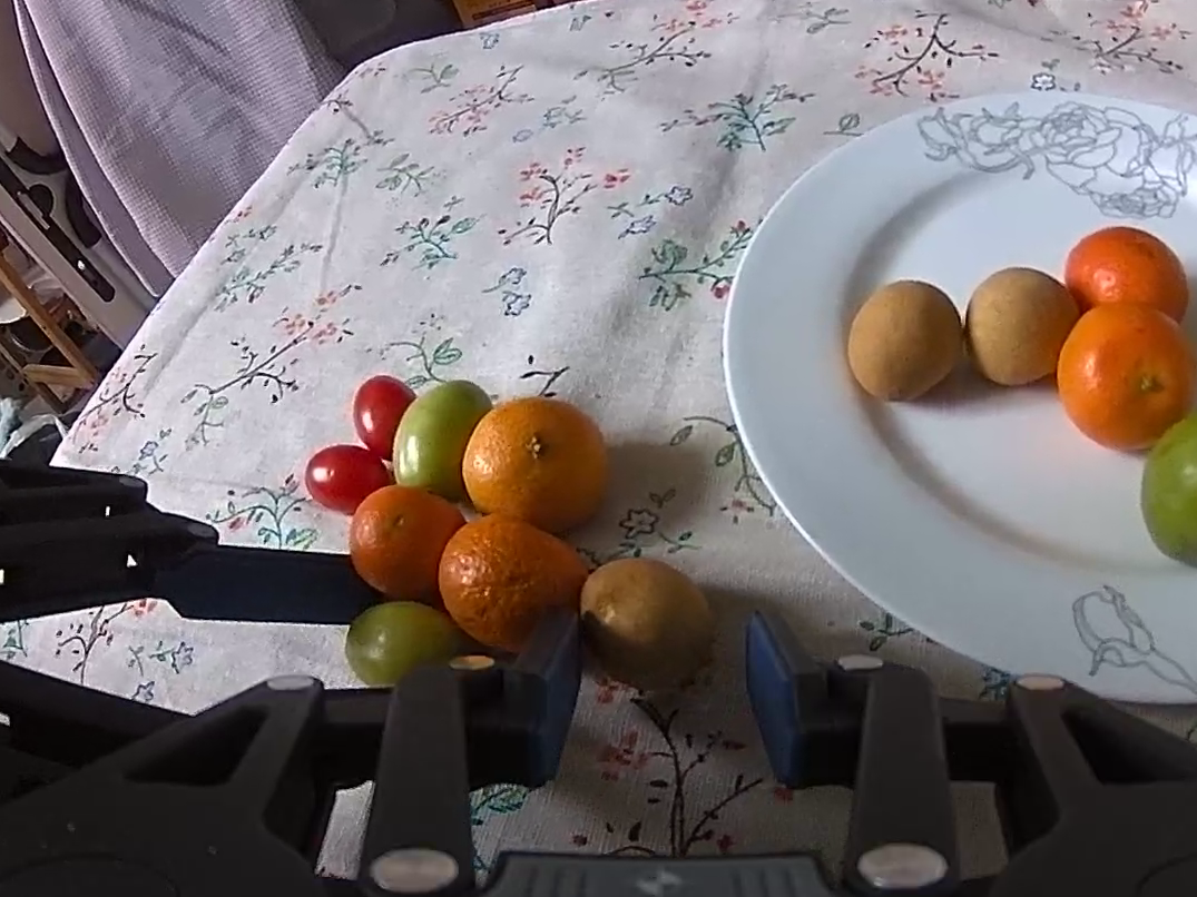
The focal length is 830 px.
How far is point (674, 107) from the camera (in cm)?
31.4
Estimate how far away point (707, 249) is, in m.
0.26
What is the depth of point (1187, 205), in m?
0.21
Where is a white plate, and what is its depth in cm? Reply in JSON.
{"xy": [892, 531], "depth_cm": 16.8}
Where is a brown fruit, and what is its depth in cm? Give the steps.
Pixel: (649, 617)
Endpoints: (648, 559), (648, 691)
Apparent size = 691 − 559 = 132 px
Physical size ≈ 2.4 cm
Distance from the camera = focal length × physical size / apparent size = 830 × 2.4 / 132 = 15.1 cm
